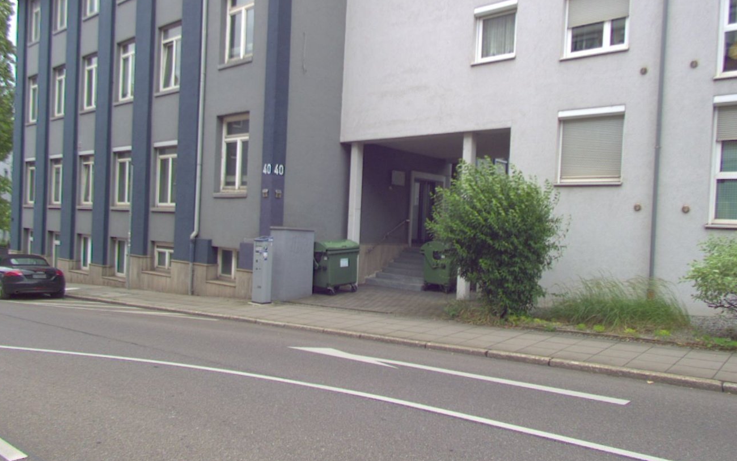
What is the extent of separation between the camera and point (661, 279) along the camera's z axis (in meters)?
11.3

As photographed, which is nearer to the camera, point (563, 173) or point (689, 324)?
point (689, 324)

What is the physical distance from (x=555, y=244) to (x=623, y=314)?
3064mm

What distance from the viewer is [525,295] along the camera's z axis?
35.4 feet

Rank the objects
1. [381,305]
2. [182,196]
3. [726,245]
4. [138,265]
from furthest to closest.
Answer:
[138,265] > [182,196] > [381,305] > [726,245]

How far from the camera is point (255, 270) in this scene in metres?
14.3

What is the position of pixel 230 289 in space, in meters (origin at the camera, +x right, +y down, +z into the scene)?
(-3.92, 1.63, 15.93)

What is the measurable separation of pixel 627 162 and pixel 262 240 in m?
8.56

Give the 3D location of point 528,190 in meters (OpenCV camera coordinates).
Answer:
(3.01, -0.72, 10.73)

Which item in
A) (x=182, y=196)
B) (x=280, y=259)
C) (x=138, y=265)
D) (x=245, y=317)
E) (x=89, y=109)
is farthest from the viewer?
(x=89, y=109)

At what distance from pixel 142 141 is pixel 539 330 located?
1486 centimetres

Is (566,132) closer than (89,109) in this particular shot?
Yes

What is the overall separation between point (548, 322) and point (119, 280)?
15.7 metres

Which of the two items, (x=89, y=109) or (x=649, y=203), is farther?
(x=89, y=109)

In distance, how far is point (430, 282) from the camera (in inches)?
648

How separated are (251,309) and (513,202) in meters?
6.79

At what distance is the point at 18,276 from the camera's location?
16.5 metres

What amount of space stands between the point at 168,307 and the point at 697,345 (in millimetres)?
12002

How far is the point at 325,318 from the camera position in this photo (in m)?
12.0

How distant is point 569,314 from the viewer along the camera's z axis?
10679 millimetres

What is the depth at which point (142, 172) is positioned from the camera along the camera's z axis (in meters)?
19.3

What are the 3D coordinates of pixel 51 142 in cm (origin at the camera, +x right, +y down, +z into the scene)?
(-1410, -380, 2481)

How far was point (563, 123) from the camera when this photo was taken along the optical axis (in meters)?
12.8
